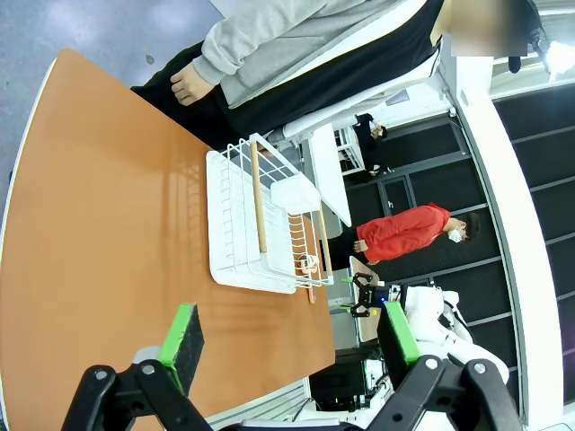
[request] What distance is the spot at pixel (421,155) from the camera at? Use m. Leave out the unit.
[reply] 3.221
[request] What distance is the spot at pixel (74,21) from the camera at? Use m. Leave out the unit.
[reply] 1.177
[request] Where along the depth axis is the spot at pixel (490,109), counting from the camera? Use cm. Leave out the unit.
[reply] 289.0
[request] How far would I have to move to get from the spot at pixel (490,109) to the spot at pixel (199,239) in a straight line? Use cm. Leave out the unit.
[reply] 349.7
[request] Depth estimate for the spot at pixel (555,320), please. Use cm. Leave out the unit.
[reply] 225.0
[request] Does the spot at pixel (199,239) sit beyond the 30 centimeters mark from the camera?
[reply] yes
